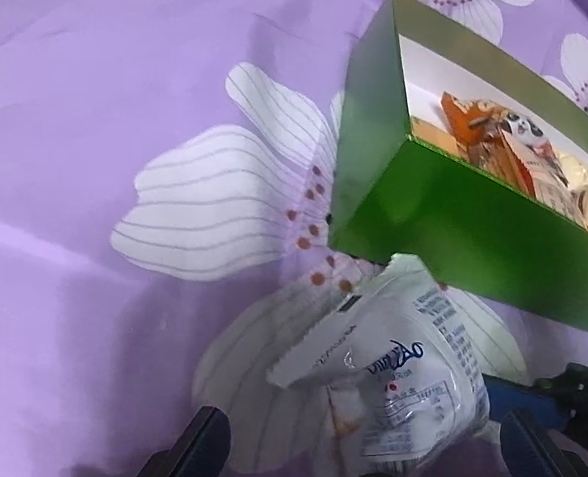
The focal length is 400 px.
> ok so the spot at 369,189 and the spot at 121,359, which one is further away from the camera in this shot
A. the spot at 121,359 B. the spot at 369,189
B
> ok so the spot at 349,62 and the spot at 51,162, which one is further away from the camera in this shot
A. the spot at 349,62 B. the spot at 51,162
A
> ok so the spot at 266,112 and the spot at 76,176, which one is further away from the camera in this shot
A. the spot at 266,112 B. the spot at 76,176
A
